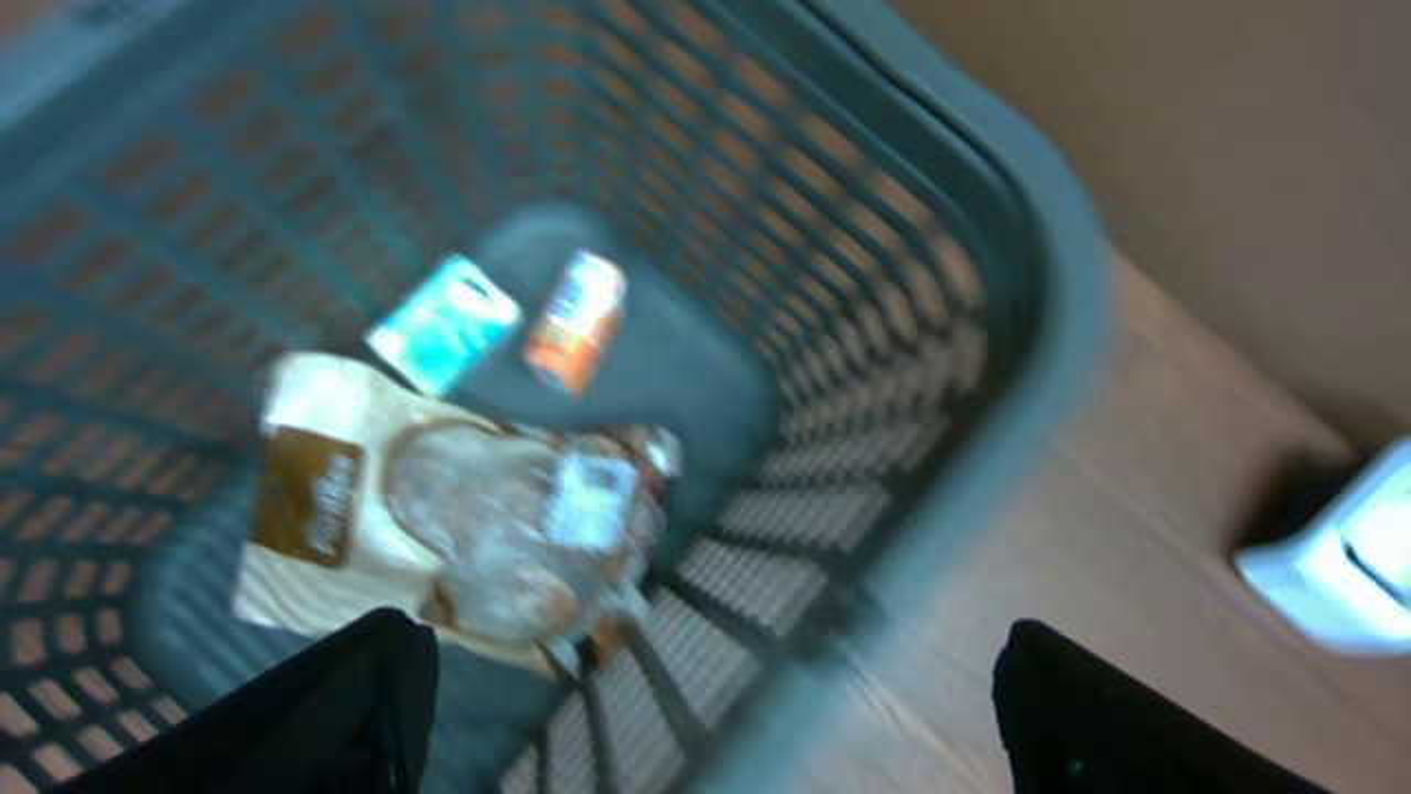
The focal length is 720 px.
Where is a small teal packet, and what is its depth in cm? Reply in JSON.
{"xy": [457, 316], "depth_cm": 42.0}
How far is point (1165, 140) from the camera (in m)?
0.49
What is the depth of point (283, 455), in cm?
39.1
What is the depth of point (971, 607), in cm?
49.0
